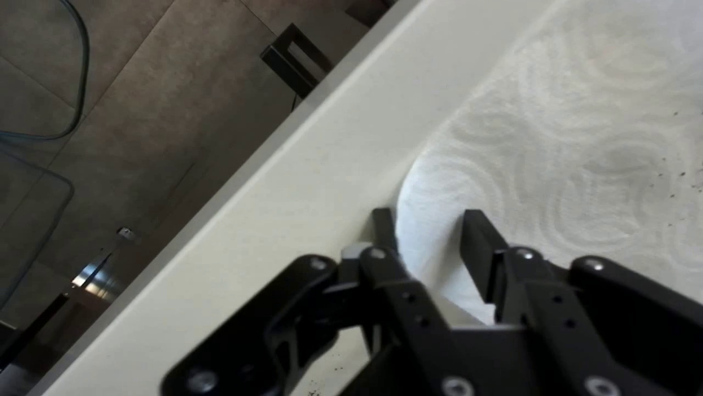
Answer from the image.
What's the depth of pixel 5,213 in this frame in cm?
104.6cm

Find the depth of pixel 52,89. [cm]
92.5cm

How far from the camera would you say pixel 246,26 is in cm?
91.1cm

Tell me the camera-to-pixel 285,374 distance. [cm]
9.5cm

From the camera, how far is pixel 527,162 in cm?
16.2cm

